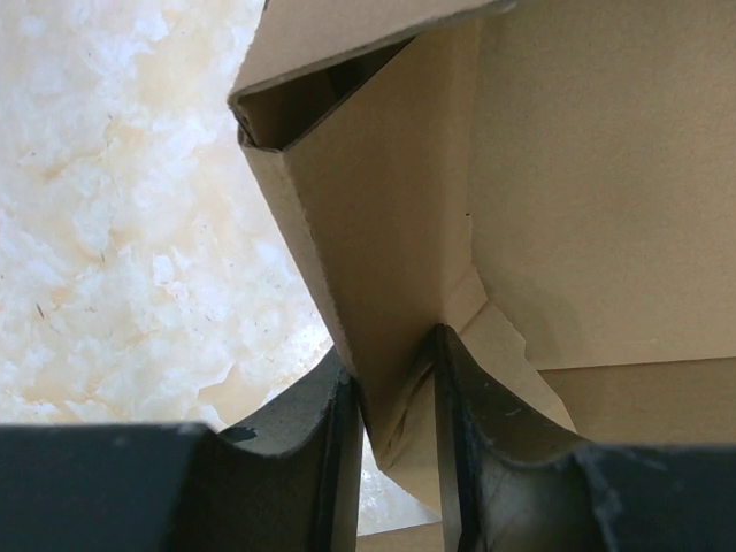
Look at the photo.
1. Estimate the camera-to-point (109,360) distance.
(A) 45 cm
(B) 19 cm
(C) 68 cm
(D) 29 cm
(D)
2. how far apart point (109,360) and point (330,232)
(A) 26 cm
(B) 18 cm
(A)
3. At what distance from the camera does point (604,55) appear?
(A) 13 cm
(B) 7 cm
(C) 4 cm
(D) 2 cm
(A)
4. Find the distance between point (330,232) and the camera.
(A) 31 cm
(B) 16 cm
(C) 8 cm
(C)
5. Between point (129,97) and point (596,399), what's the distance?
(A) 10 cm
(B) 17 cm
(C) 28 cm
(C)
